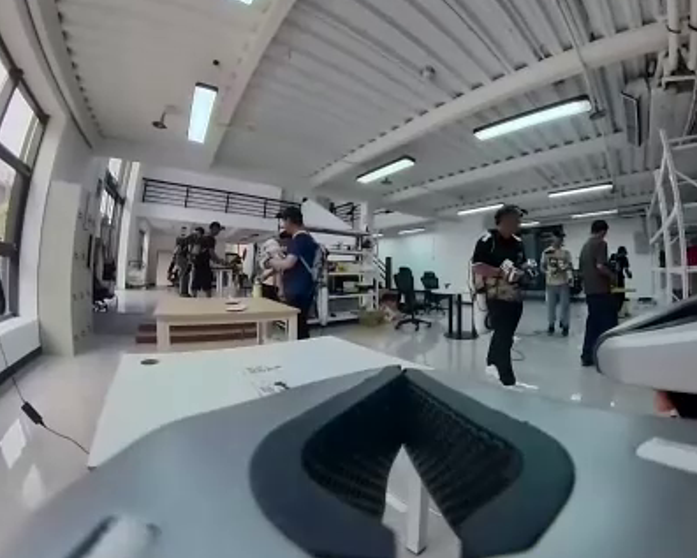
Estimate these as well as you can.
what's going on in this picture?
several people are standing around a big, bright workshop-like room with tables, office chairs and shelves, seen over a grey surface with a dark ribbed piece up close.
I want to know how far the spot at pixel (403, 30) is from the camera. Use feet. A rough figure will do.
Roughly 5 ft from the viewpoint.
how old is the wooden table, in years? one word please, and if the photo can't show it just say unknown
unknown
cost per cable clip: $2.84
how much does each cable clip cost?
each cable clip costs $2.84.
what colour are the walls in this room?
the walls are white.
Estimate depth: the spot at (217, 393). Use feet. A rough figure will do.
Its depth is about 2 ft.
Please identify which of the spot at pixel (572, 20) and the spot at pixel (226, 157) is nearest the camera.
the spot at pixel (572, 20)
